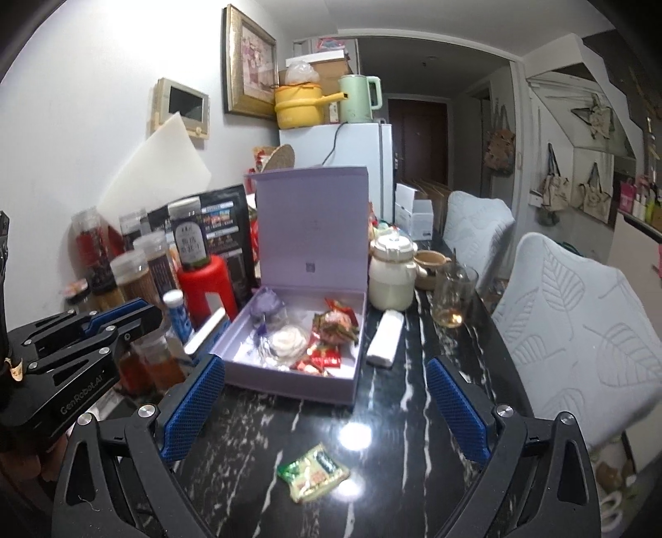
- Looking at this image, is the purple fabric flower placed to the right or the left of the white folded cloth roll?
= left
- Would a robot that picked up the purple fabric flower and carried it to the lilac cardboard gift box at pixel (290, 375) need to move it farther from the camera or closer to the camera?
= closer
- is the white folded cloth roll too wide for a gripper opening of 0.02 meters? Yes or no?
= Yes
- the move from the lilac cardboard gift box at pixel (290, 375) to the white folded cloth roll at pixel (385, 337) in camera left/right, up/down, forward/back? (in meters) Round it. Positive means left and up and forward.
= -0.15, 0.03, 0.10
